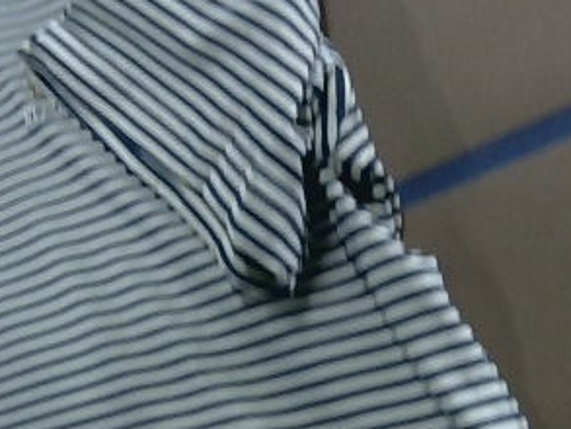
[request] What distance is the surface at [6, 297] from the camera at in mm?
[reply] 351 millimeters
[request] Which is closer to the camera if you compare the surface at [65, 192] and the surface at [476, 82]?
[reply] The surface at [476, 82]
[request] Where along the depth axis is the surface at [369, 275], counting from the camera in mm?
[reply] 285 millimeters
[request] How far is the surface at [156, 262] from me, looking through this camera in mm?
[reply] 325 millimeters
[request] Could you tell me how far apart the surface at [6, 297] and the surface at [156, 262] really are in mm?
[reply] 68 millimeters
[request] How much distance separates the camera from the surface at [279, 45] in mm?
[reply] 302 millimeters
[request] What's the depth of the surface at [310, 406] in this frame in mm?
[reply] 290 millimeters
